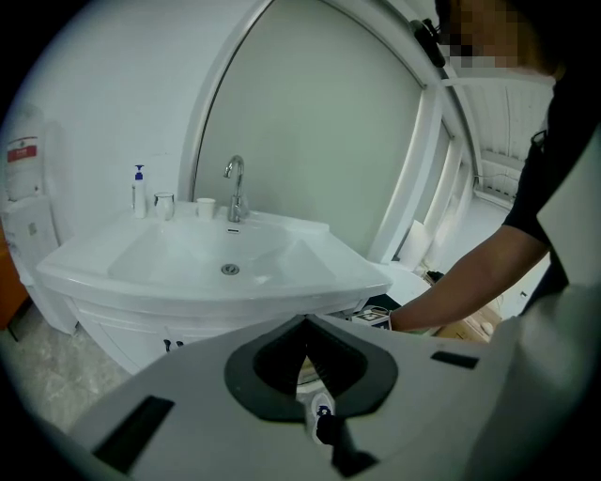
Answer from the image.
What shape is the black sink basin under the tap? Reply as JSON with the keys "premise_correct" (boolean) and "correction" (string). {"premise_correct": false, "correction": "The sink basin is white, not black."}
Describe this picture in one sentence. A fisheye view over a gripper shows a white bathroom-style vanity with a few small items along its back edge, while a person in dark clothing reaches in from the right.
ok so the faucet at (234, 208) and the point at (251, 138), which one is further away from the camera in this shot the point at (251, 138)
